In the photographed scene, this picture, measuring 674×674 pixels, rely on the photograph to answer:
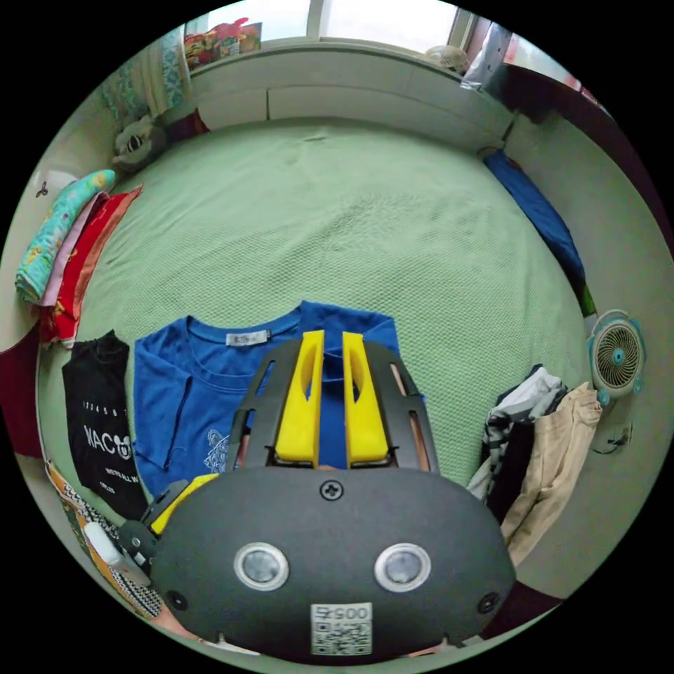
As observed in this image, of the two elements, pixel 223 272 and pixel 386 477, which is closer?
pixel 386 477

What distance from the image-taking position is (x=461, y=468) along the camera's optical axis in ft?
0.899

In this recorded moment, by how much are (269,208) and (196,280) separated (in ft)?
0.810

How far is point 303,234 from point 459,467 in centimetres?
55.7

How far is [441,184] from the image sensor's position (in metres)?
0.510

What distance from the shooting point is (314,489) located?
4.5cm

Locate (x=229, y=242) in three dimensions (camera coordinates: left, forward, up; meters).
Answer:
(0.249, 0.370, 0.222)

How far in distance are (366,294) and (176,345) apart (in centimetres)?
37.1

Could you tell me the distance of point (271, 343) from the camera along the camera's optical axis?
1.020 ft

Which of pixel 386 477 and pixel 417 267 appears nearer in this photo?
pixel 386 477

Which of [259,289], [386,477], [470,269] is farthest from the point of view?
[470,269]

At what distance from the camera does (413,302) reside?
0.356m

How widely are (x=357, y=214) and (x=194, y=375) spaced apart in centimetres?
49.1

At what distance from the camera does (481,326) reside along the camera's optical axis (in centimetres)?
35.5

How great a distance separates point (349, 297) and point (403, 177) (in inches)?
20.51

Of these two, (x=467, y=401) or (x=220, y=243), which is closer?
(x=467, y=401)

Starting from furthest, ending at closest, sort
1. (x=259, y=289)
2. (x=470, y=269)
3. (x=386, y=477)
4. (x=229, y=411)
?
1. (x=470, y=269)
2. (x=259, y=289)
3. (x=229, y=411)
4. (x=386, y=477)

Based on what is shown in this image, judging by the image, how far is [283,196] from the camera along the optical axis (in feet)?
1.386

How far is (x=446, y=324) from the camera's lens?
0.349 meters

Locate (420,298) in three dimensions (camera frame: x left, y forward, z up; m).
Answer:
(-0.157, 0.360, 0.083)

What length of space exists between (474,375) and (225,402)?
0.453 meters

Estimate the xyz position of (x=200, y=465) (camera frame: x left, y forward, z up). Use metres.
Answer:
(0.245, 0.251, -0.218)

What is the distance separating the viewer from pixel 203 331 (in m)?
0.307
